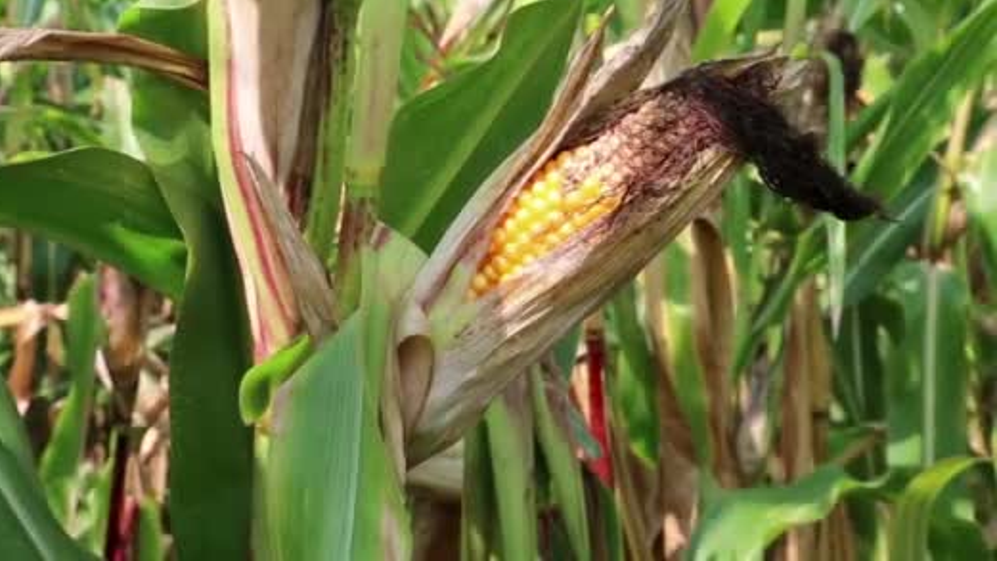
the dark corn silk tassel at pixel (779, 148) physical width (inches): 1
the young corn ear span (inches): 8
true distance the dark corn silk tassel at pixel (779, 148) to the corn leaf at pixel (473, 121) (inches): 5
